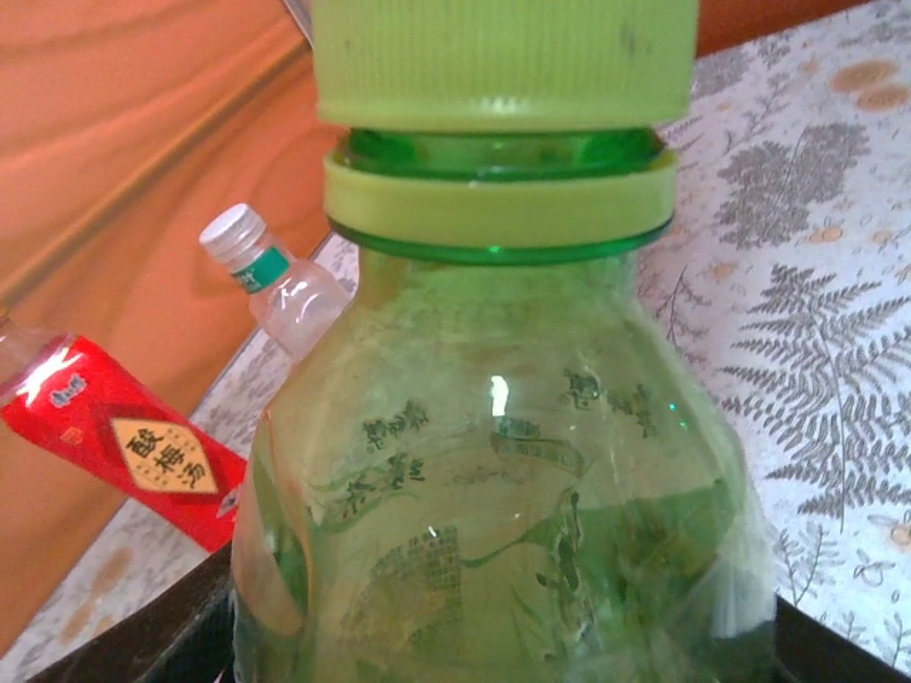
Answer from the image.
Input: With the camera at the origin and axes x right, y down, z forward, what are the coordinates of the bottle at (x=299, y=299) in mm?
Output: [-107, -28, 379]
